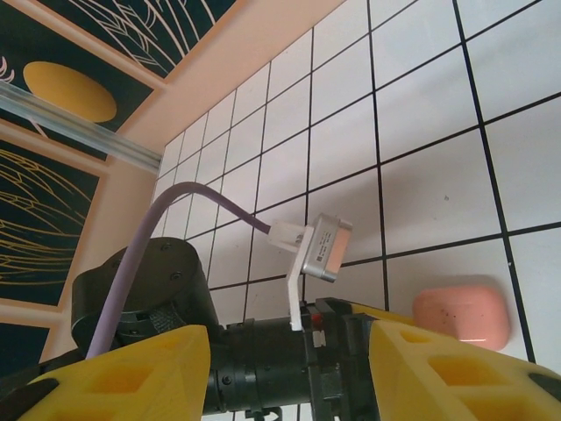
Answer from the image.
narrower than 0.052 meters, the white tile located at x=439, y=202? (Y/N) N
